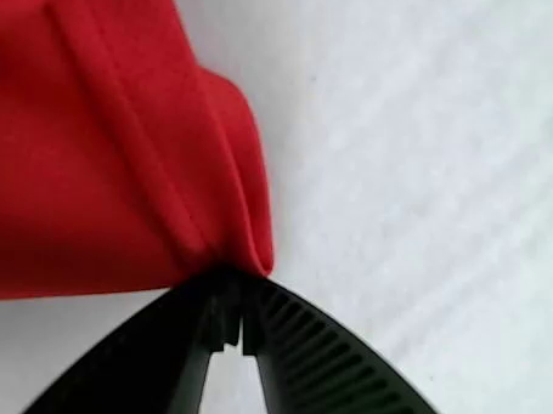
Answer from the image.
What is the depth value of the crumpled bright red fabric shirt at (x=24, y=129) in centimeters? 11.8
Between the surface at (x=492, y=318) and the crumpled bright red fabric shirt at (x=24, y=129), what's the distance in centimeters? 17.3
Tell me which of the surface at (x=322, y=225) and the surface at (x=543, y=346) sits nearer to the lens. surface at (x=322, y=225)
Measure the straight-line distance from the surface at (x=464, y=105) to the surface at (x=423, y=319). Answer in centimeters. 8.1
